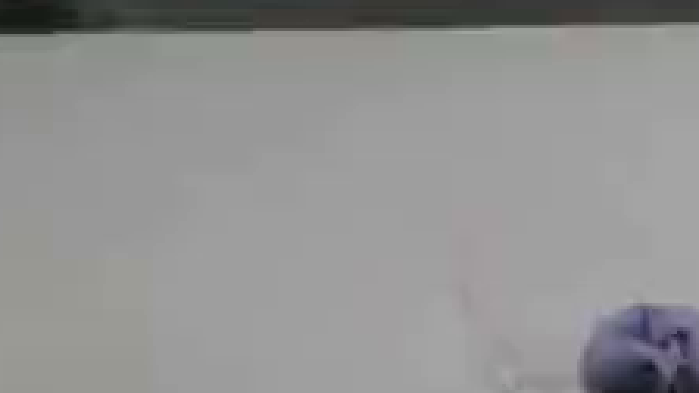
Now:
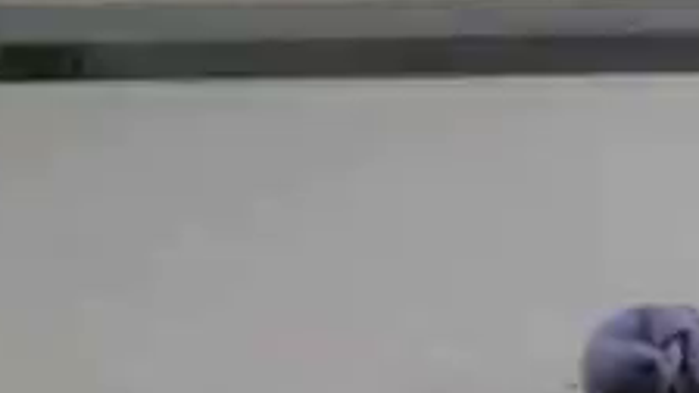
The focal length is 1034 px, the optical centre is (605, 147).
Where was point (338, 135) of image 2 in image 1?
[335, 95]
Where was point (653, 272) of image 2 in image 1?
out of view
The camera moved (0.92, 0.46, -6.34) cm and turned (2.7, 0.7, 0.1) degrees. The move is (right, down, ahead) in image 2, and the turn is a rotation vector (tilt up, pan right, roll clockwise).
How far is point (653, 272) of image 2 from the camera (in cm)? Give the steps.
Same point in image 1: out of view, so can't triangulate
Depth by eye: about 38.8 cm
